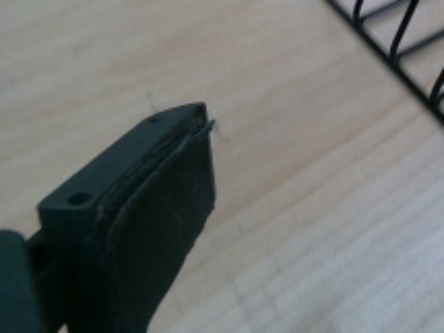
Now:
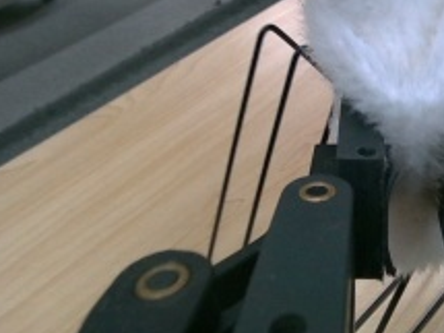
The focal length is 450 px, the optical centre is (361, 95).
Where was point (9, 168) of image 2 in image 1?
out of view
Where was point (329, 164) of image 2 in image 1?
on the gripper
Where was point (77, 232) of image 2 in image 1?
out of view
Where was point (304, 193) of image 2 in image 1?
on the gripper
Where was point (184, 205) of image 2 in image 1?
out of view
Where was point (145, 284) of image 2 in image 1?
on the gripper
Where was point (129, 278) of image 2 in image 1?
on the gripper
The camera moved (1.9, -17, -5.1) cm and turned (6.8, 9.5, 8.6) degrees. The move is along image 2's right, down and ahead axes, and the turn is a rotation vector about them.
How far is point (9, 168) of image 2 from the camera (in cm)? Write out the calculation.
In image 1: out of view, so can't triangulate
Depth by eye ≈ 38.9 cm
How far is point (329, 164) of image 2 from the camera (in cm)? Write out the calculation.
In image 1: it moves with the camera, so can't triangulate
Depth by eye ≈ 8.6 cm
